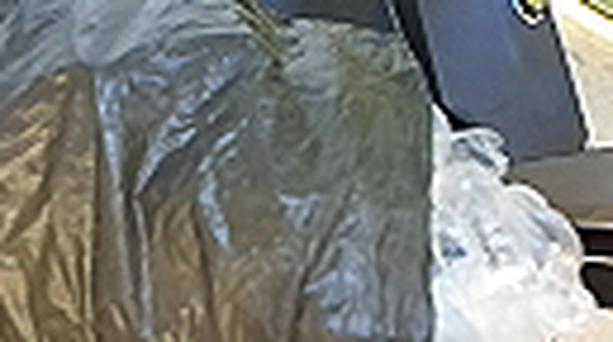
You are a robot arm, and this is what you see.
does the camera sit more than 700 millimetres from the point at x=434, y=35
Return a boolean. false
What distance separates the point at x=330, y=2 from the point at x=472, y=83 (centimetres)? roughly 20.4 centimetres
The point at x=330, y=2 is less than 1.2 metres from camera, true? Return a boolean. true
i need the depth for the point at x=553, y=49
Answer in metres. roughly 0.586 metres
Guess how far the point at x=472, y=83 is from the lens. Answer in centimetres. roughly 53.0 centimetres
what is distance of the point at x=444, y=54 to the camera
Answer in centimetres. roughly 53.2 centimetres
